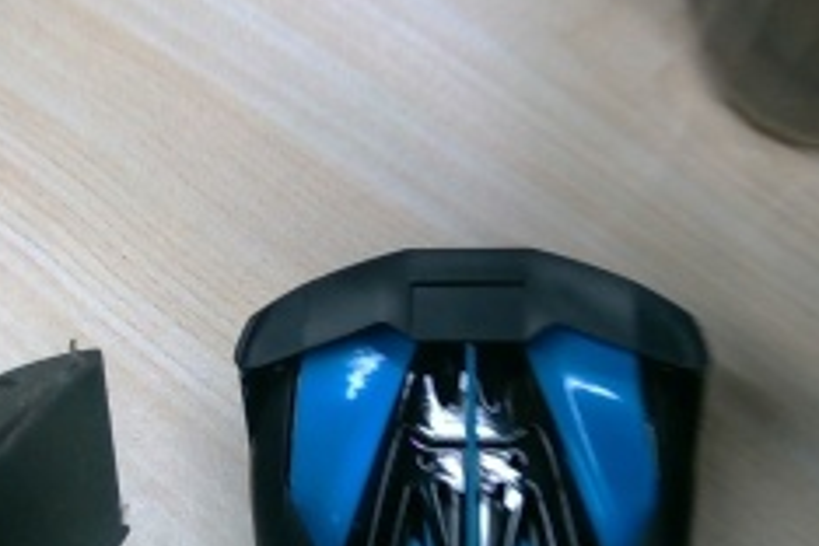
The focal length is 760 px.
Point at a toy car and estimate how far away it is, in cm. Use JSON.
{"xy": [470, 383], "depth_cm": 9.1}
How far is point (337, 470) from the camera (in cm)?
8.9
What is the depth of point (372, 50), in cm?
16.4
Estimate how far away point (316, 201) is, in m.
0.156
